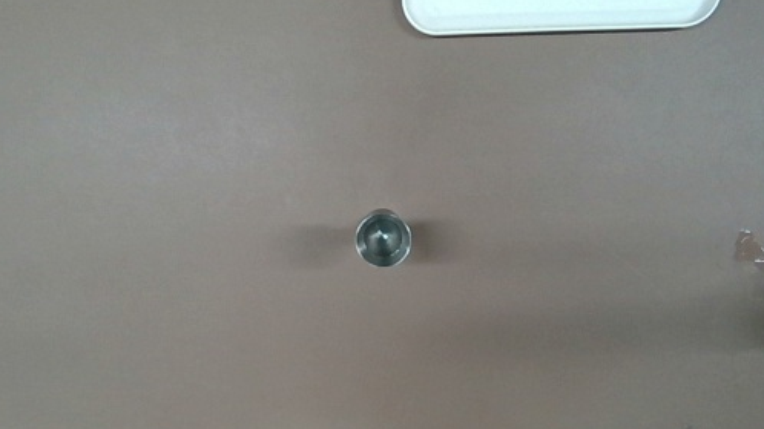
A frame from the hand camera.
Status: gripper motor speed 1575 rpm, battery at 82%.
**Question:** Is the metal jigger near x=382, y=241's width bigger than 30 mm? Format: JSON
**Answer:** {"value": true}

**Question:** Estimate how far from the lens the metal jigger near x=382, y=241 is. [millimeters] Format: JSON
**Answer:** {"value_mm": 516}

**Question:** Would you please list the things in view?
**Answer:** Metal cup, partial white tray, shiny reddish-brown object at the edge

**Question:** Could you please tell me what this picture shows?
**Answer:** The picture shows a small, round metal cup seen from above on a plain brownish surface, with part of a white tray-like object at the top edge.

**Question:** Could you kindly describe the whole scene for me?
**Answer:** A small, shiny metal cup sits near the middle of a mostly bare brownish surface, with soft shadows on either side of it. The rounded edge of a white tray-like object shows at the top, and a small part of something shiny and reddish-brown shows at the right edge.

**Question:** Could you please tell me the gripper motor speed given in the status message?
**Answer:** 1575 rpm

